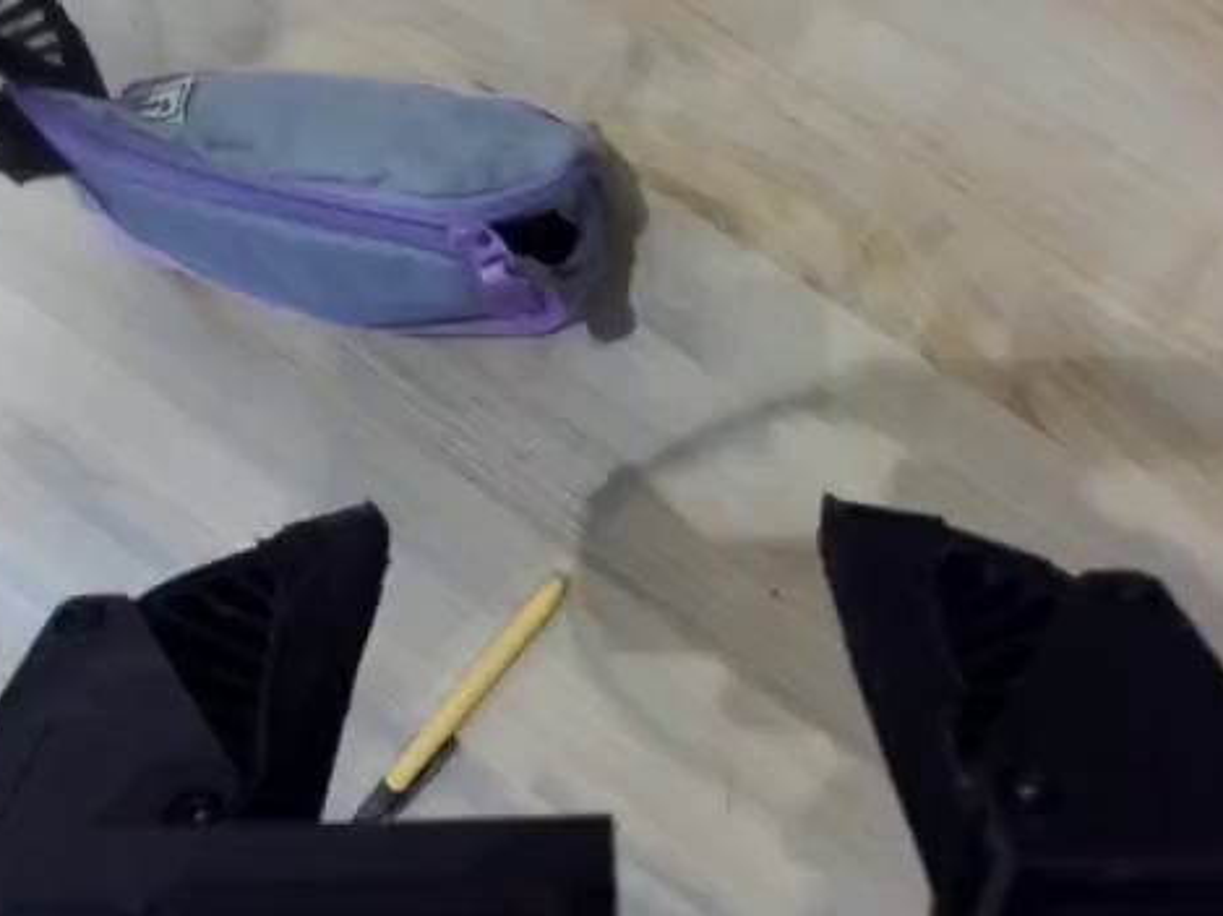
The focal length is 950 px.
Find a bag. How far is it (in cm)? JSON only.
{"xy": [387, 204], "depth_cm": 28.5}
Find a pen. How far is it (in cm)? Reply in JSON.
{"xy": [434, 745], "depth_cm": 38.9}
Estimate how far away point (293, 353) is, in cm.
39.9
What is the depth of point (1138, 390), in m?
0.333
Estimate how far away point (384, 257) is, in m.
0.295
